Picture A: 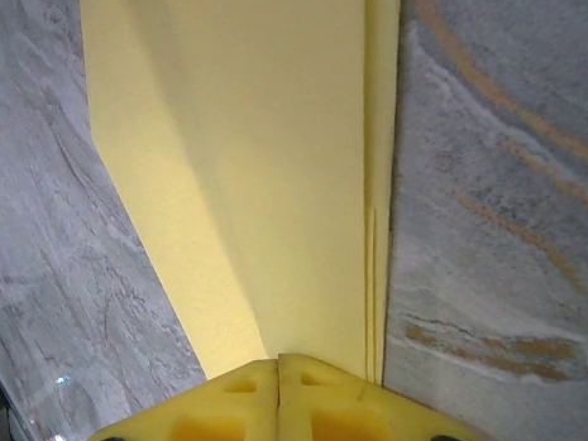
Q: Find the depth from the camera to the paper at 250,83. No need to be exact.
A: 0.08 meters.
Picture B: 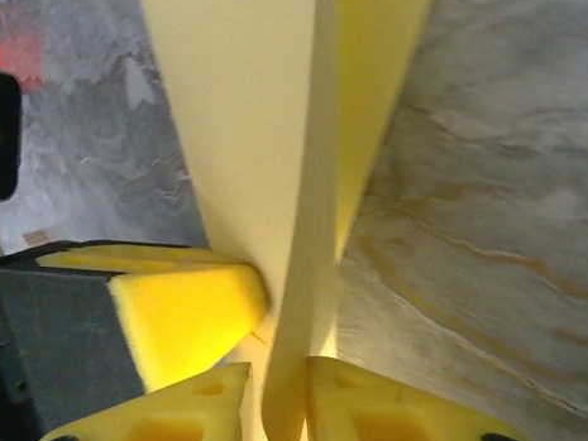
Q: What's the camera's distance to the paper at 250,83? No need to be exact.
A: 0.11 meters.
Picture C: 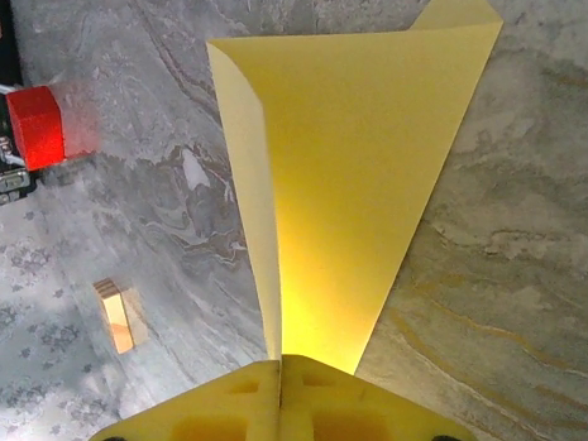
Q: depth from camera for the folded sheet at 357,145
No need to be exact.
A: 0.10 meters.
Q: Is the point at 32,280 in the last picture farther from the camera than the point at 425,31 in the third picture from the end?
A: Yes.
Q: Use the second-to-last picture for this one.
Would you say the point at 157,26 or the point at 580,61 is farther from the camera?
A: The point at 157,26.
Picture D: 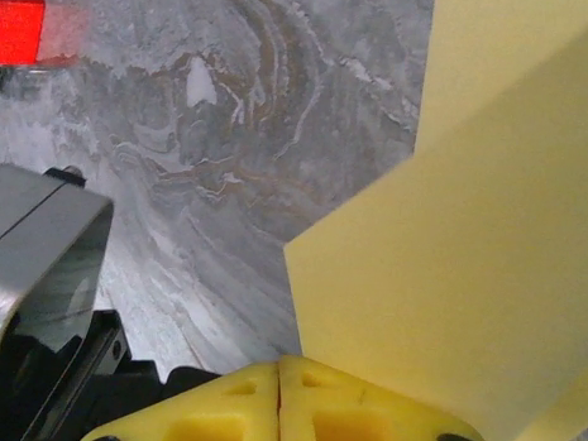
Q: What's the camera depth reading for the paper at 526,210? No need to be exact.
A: 0.09 meters.
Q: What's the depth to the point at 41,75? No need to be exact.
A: 0.35 meters.
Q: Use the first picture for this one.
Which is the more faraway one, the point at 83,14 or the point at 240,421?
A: The point at 83,14.
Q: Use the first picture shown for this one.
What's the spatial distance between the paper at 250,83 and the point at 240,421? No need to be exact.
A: 0.05 meters.
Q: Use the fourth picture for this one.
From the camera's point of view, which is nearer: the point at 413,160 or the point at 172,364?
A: The point at 413,160.
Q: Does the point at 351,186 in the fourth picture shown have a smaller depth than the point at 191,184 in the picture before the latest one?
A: Yes.
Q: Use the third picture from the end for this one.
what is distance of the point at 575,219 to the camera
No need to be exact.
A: 0.07 meters.
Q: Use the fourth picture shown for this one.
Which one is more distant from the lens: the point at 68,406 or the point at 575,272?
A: The point at 68,406.
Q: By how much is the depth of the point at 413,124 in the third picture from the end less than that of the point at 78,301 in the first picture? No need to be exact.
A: 0.09 meters.
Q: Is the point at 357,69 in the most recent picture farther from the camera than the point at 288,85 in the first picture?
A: Yes.
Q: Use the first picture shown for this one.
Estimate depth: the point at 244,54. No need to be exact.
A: 0.08 meters.
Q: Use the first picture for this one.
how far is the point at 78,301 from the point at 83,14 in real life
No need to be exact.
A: 0.10 meters.
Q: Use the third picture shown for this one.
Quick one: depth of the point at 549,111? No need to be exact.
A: 0.08 meters.
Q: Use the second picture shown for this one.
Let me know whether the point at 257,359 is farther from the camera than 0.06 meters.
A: Yes.
